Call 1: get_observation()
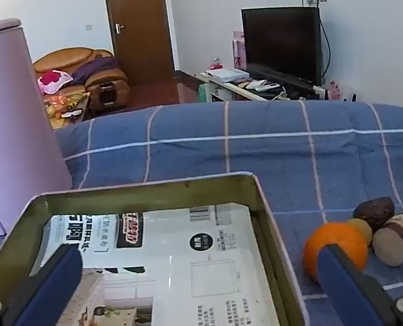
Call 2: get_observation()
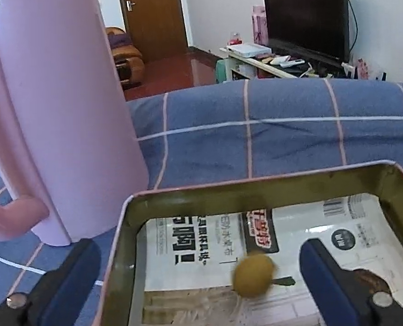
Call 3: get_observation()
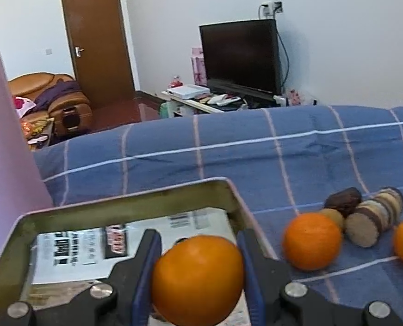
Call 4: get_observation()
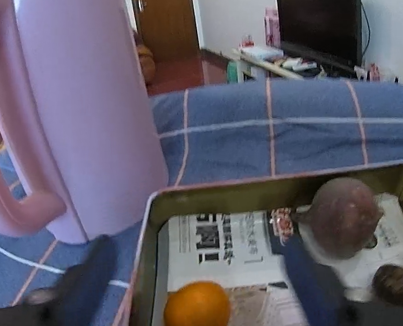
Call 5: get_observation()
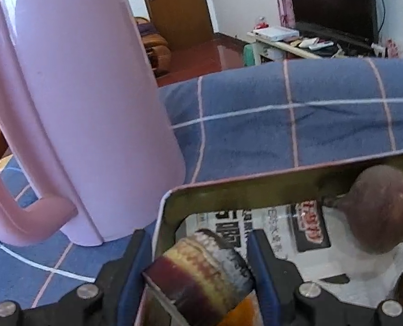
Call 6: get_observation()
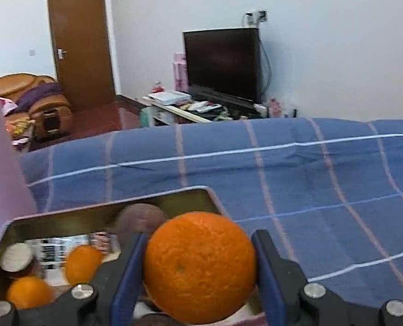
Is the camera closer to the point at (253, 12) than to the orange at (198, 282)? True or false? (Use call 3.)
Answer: false
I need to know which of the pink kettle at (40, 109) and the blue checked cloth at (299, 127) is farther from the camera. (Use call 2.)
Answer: Between the pink kettle at (40, 109) and the blue checked cloth at (299, 127), the more distant from the lens is the blue checked cloth.
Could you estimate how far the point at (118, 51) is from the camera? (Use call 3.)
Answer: Judging by eye, the point at (118, 51) is 153.8 inches from the camera.
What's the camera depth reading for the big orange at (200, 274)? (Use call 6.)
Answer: Seen from the camera, the big orange at (200, 274) lies at a depth of 3.6 inches.
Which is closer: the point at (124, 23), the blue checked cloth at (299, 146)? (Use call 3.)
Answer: Of the blue checked cloth at (299, 146) and the point at (124, 23), the one nearer the lens is the blue checked cloth at (299, 146).
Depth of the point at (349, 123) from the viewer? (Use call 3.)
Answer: Relative to the camera, the point at (349, 123) sits at a depth of 12.5 inches.
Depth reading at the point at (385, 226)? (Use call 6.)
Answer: The point at (385, 226) sits 9.7 inches from the camera.
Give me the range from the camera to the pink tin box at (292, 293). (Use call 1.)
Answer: The range from the camera to the pink tin box at (292, 293) is 5.2 inches.
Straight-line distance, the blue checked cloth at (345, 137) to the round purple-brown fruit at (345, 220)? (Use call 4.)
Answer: The estimated distance from the round purple-brown fruit at (345, 220) to the blue checked cloth at (345, 137) is 4.8 inches.
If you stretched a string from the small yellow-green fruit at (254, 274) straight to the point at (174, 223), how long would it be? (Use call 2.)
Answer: The small yellow-green fruit at (254, 274) and the point at (174, 223) sit about 2.9 inches from each other.
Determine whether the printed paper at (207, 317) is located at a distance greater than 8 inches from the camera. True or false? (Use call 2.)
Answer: false
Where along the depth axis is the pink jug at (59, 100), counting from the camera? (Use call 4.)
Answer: In camera coordinates, the pink jug at (59, 100) has a depth of 6.2 inches.
